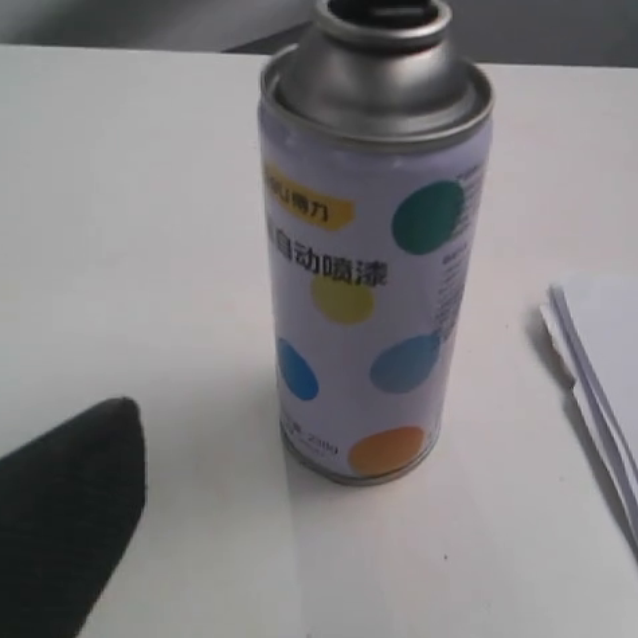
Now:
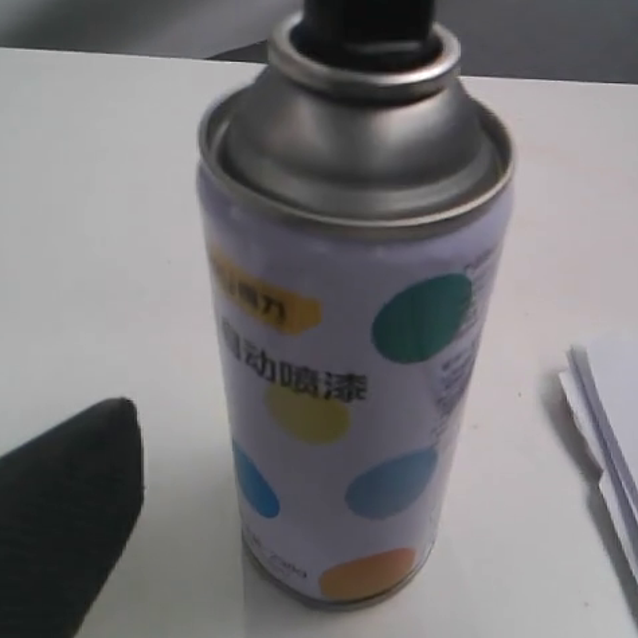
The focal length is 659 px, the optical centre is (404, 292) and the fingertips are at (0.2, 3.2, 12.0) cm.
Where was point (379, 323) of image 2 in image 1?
[396, 219]
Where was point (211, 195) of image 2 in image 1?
[271, 125]
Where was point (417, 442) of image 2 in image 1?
[424, 326]
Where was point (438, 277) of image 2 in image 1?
[438, 183]
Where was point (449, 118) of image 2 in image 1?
[444, 63]
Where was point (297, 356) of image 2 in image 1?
[336, 250]
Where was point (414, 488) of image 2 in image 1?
[423, 369]
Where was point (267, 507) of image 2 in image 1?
[308, 390]
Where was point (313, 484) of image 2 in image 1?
[346, 362]
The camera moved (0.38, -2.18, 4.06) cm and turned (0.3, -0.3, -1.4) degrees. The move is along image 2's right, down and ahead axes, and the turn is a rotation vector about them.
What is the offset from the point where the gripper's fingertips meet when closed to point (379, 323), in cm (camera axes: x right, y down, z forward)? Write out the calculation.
Same point in image 1: (396, 219)
Lens distortion: small
With the camera's turn undone = (396, 219) rotated by (-0.3, 0.3, 1.4) degrees = (401, 222)
Shift in y = 222 - 323 = -101 px
Pixels from centre = 222 - 292 = -70 px
Depth = (focal length * move down - pixels from centre * move ahead) / shift = (659 * (-2.18) - (-70) * 4.06) / (-101) = (-1436.62 - (-284.2)) / (-101) = -1152.42 / (-101) = 11.4 cm
Right of the camera = (x - centre x) * depth / focal length = (379 - 404) * 11.4 / 659 = -0.4 cm
Down from the camera = (y - centre y) * depth / focal length = (323 - 292) * 11.4 / 659 = 0.5 cm
Offset = (right, down, depth) - fingertips = (-0.4, 0.5, 11.4) - (0.2, 3.2, 12.0) = (-0.6, -2.7, -0.6) cm
Is that point where the fingertips would close? no
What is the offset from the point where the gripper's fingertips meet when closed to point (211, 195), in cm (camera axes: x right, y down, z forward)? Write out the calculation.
Same point in image 1: (271, 125)
Lens distortion: small
With the camera's turn undone = (271, 125) rotated by (-0.3, 0.3, 1.4) degrees = (279, 126)
Shift in y = 126 - 195 = -69 px
Pixels from centre = 126 - 292 = -166 px
Depth = (focal length * move down - pixels from centre * move ahead) / shift = (659 * (-2.18) - (-166) * 4.06) / (-69) = (-1436.62 - (-673.96)) / (-69) = -762.66 / (-69) = 11.1 cm
Right of the camera = (x - centre x) * depth / focal length = (211 - 404) * 11.1 / 659 = -3.3 cm
Down from the camera = (y - centre y) * depth / focal length = (195 - 292) * 11.1 / 659 = -1.6 cm
Offset = (right, down, depth) - fingertips = (-3.3, -1.6, 11.1) - (0.2, 3.2, 12.0) = (-3.5, -4.8, -0.9) cm
Is that point where the fingertips would close? no
